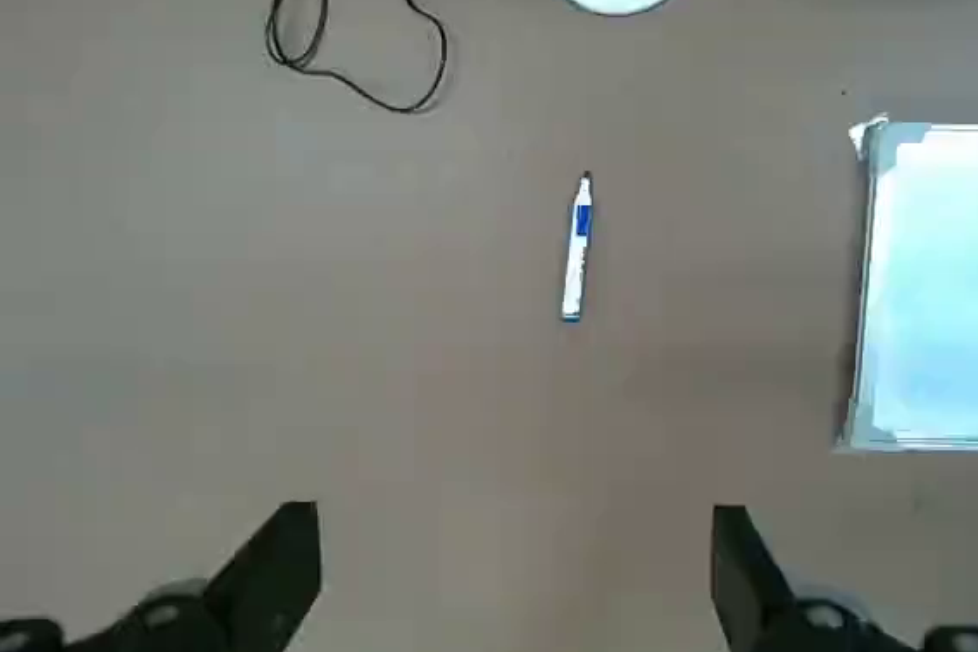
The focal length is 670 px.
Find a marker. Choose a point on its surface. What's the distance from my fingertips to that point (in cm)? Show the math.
Where the fingertips would meet: pixel (519, 514), depth ≈ 15.6 cm
Marker: pixel (580, 209), depth ≈ 60.2 cm
Ahead = object depth - fingertip depth = 60.2 - 15.6 = 44.6 cm
Right of the fingertips ≈ 3.1 cm
Down from the fingertips ≈ -13.0 cm
Straight-line distance = sqrt(ahead^2 + right^2 + down^2) = sqrt(44.6^2 + 3.1^2 + (-13.0)^2) = 46.6 cm
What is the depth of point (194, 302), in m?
0.63
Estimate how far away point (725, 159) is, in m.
0.59
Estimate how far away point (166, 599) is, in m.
0.10
